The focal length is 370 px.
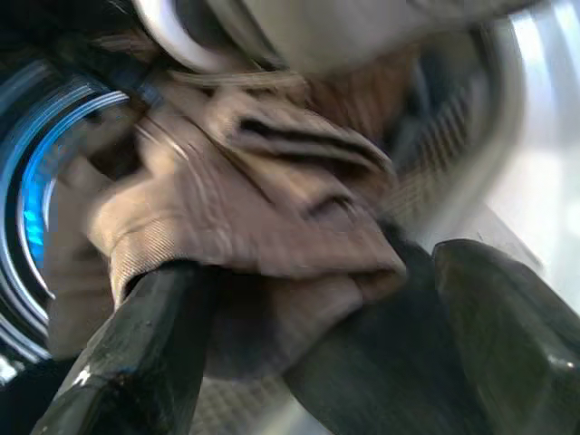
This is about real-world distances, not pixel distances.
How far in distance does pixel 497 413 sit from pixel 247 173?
3.31 inches

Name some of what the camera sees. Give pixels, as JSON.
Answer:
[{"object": "brown cloth", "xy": [245, 209]}]

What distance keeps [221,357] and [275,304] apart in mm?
20

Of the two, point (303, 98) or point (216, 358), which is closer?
point (216, 358)

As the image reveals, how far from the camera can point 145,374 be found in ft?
0.19

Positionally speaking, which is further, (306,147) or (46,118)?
(46,118)

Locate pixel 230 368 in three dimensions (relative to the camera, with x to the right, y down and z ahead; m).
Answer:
(-0.016, 0.040, 0.096)

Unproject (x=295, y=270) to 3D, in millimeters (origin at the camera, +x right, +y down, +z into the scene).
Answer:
(1, 14, 97)

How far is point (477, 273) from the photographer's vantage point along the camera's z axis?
7.8 cm

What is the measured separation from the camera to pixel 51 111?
1.726 ft

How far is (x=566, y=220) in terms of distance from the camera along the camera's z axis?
21.7 cm

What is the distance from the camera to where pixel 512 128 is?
22.9 cm

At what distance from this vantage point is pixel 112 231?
0.08 metres

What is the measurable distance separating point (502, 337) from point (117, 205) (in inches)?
3.38

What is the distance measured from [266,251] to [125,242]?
0.109ft

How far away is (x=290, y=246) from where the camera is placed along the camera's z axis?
3.89 inches

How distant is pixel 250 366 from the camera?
97mm

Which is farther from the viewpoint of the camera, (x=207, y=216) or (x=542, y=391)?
(x=207, y=216)
